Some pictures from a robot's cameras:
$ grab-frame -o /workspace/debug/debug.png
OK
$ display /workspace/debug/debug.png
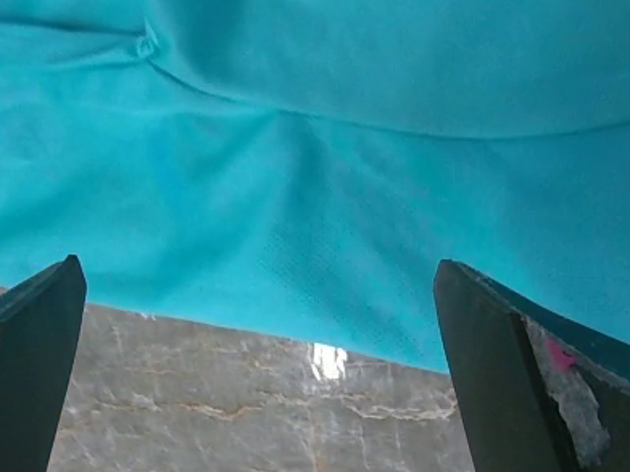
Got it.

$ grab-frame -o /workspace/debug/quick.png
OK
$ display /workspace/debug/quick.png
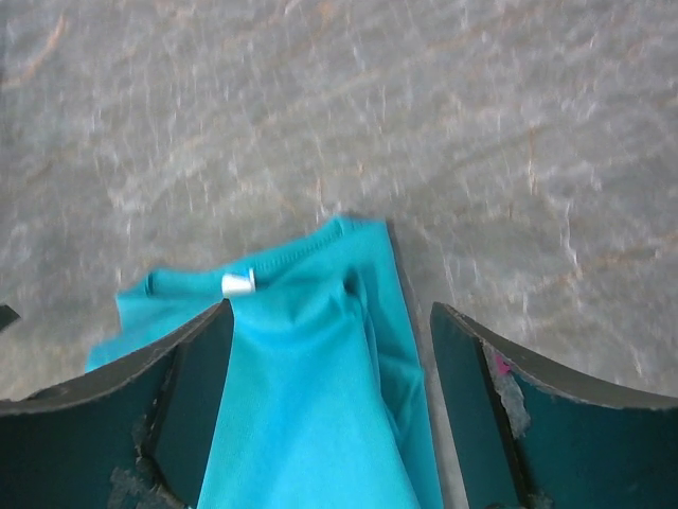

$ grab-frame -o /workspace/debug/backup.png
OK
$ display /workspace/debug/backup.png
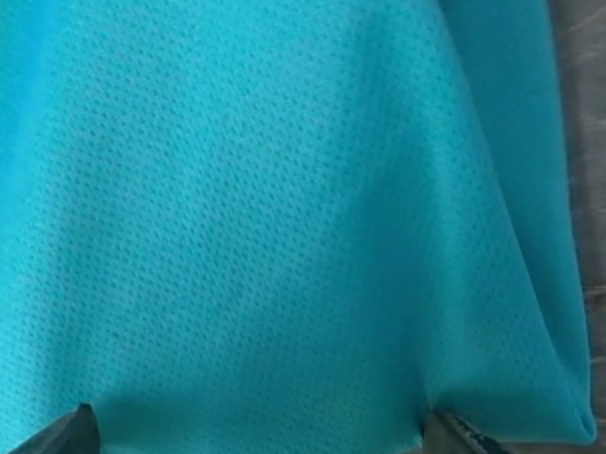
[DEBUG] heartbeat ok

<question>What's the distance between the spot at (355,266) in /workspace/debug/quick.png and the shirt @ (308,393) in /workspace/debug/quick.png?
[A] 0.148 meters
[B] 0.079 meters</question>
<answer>[B]</answer>
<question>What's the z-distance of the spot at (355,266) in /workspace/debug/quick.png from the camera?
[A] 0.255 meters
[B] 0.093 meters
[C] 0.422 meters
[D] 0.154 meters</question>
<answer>[A]</answer>
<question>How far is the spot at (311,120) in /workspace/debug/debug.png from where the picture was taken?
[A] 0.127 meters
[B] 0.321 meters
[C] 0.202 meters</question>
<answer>[C]</answer>
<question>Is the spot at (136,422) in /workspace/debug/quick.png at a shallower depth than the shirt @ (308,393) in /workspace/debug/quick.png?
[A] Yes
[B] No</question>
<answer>[A]</answer>
